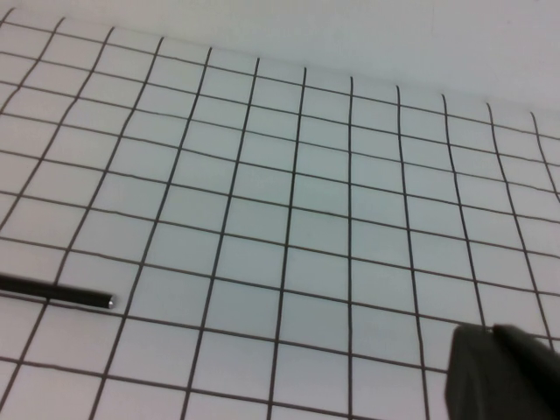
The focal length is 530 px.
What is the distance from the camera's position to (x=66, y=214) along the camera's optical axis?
0.427 metres

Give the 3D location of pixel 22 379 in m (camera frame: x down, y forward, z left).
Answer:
(0.100, 0.339, 0.162)

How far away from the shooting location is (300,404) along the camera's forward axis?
1.191ft

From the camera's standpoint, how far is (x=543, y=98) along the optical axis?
626 mm

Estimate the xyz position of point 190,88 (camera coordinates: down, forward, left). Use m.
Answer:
(-0.139, 0.556, 0.092)

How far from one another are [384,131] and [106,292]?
0.335m

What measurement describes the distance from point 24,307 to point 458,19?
48.7 centimetres

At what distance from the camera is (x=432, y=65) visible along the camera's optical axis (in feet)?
1.973

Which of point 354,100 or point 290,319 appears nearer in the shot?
point 290,319

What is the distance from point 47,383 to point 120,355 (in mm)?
46

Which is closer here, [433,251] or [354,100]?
[433,251]

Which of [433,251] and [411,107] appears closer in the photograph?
[433,251]

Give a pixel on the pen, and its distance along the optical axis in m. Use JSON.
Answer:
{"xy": [54, 295], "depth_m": 0.378}

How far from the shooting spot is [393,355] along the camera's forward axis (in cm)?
40.1

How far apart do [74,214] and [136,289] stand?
3.44 inches

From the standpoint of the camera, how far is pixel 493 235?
0.502 m

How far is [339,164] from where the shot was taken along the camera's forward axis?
1.725 feet

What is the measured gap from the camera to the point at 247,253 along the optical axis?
1.430ft
